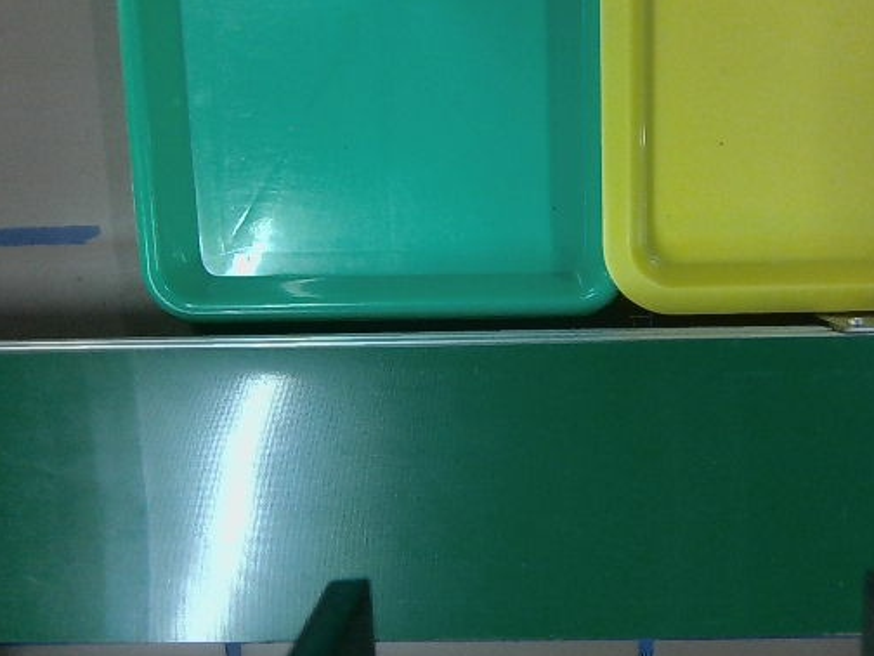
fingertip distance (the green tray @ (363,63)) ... 34.0 centimeters
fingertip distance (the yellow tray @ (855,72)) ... 34.8 centimeters
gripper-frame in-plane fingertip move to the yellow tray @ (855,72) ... right by 14.5 centimeters, then up by 14.8 centimeters
